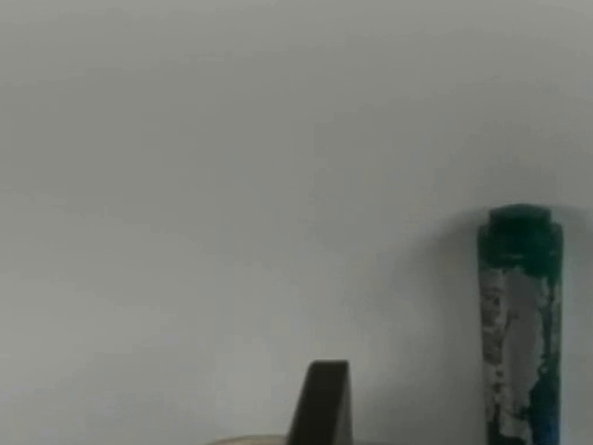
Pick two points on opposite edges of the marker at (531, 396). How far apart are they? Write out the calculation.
Physical size ≈ 1.9 cm
Endpoints: (482, 396), (561, 396)
Apparent size = 561 - 482 = 79 px
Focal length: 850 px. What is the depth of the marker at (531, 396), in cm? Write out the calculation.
Depth = focal length · physical size / apparent size = 850 · 1.9 / 79 = 20.4 cm
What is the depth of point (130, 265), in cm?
20.5
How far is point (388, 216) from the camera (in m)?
0.203
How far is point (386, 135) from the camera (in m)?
0.198
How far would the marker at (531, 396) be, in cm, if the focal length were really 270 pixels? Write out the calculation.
Depth = focal length · physical size / apparent size = 270 · 1.9 / 79 = 6.5 cm
